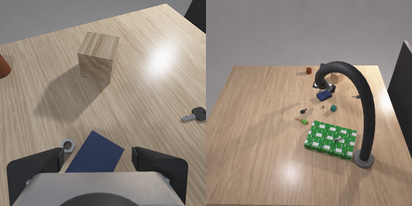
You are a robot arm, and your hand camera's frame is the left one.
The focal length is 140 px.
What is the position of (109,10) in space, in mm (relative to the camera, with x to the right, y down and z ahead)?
(90, -1216, 1867)

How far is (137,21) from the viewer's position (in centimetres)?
38.4

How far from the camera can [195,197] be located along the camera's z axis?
0.624 ft

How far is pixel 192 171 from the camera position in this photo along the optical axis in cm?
20.6

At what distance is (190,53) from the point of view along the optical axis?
32.9 centimetres

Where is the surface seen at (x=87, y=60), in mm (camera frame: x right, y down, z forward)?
(-27, -72, 240)

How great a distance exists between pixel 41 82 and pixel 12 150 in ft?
0.422

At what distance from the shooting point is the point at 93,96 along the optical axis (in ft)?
0.858

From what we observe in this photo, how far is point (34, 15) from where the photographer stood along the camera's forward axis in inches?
69.05

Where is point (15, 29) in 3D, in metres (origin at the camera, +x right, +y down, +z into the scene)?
(-1.000, -0.833, 1.600)

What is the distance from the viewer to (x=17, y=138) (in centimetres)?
21.8

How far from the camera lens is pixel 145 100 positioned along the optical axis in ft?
0.859

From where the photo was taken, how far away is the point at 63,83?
10.77 inches

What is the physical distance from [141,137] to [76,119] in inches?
4.32
